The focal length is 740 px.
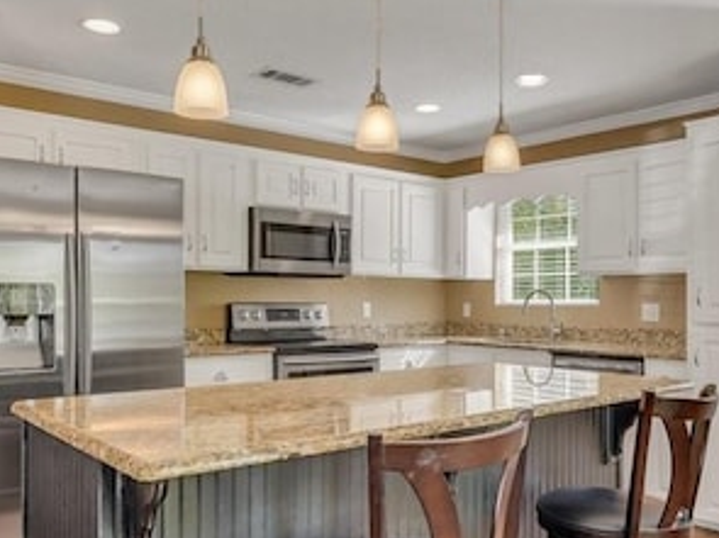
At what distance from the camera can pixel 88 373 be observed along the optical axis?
341cm

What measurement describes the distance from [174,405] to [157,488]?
545 mm

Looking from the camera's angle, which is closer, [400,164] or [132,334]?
[132,334]

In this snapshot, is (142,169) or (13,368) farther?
(142,169)

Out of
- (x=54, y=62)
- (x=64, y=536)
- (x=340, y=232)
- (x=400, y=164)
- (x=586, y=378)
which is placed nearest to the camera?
(x=64, y=536)

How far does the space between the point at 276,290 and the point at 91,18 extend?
7.74 feet

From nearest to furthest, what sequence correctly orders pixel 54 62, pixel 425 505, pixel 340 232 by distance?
1. pixel 425 505
2. pixel 54 62
3. pixel 340 232

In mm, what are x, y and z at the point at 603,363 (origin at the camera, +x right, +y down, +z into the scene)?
(1454, 572, 4308)

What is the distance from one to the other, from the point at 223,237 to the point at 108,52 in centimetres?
132

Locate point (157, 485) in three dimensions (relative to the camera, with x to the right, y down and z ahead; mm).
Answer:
(-396, 429, 1444)

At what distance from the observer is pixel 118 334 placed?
138 inches

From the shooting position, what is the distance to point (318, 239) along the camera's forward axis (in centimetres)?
513

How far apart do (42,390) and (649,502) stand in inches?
99.1

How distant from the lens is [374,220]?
556 cm

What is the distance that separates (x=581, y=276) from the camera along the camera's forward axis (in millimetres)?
5168

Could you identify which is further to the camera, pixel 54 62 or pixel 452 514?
pixel 54 62

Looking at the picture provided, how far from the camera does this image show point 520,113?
198 inches

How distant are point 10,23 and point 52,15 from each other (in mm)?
245

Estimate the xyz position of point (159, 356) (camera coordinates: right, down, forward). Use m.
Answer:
(-0.98, 0.44, 3.65)

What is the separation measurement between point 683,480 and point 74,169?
2831mm

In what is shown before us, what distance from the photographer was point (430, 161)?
6336mm

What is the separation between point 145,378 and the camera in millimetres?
3604

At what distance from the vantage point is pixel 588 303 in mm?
5223
